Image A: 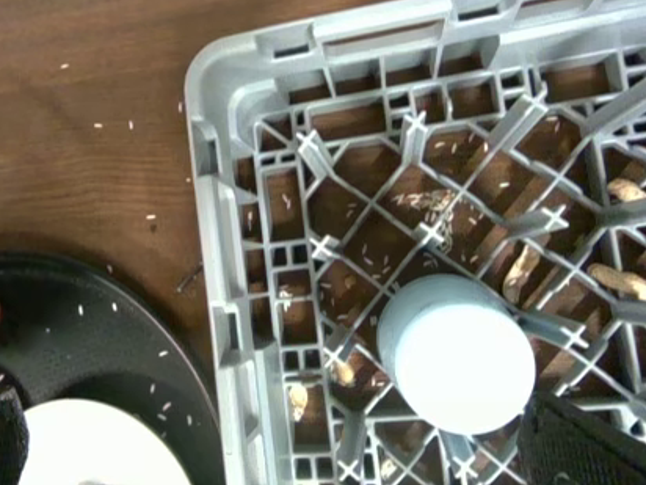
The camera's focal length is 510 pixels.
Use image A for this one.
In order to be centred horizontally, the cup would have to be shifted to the left.
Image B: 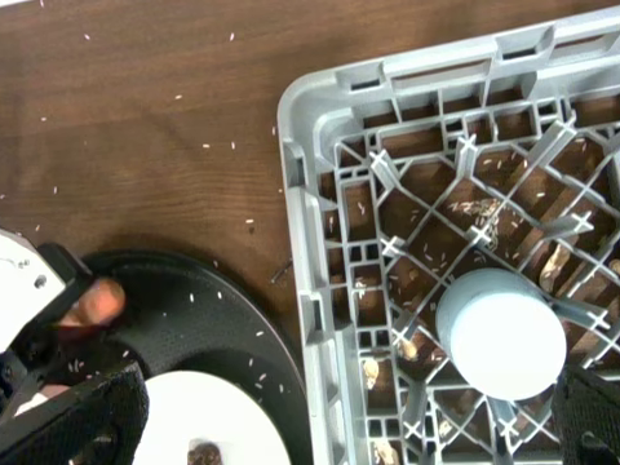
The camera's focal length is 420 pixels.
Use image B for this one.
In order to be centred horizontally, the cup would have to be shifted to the left.
